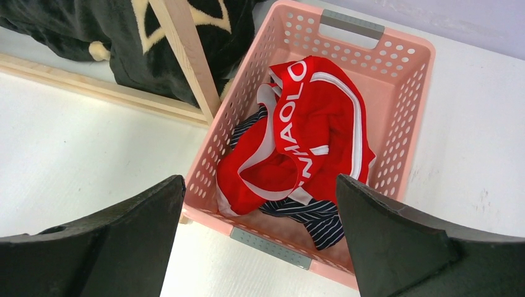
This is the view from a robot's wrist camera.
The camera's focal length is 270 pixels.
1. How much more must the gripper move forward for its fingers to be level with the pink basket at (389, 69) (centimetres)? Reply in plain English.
Still 24.0 cm.
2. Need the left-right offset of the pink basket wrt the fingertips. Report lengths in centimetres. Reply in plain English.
I'd say 18.0 cm right.
